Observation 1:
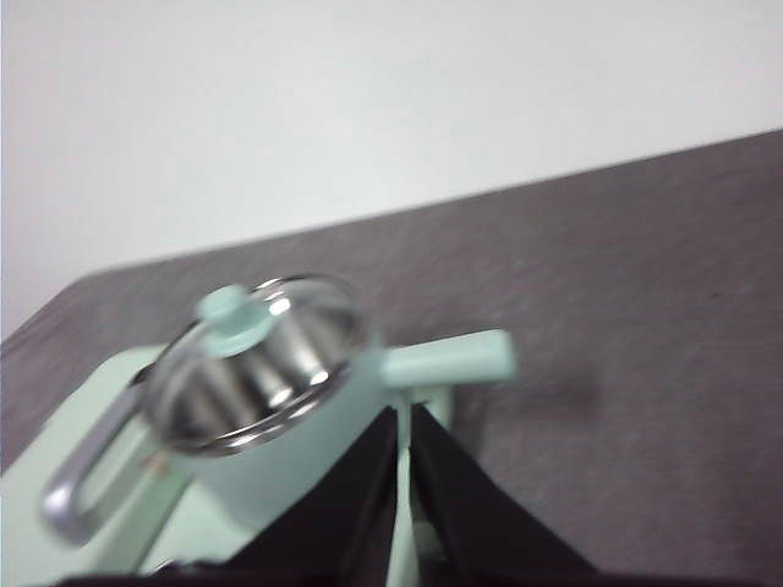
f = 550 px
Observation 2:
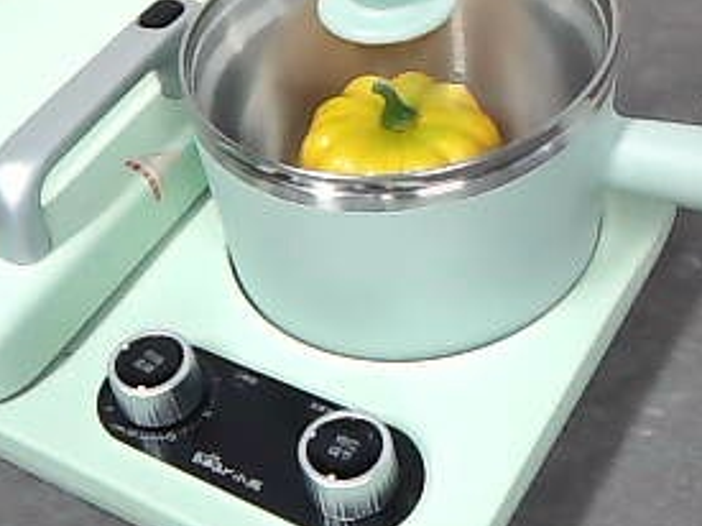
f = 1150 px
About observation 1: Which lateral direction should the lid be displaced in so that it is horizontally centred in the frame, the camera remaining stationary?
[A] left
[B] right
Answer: B
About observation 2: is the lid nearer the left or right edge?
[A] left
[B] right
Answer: B
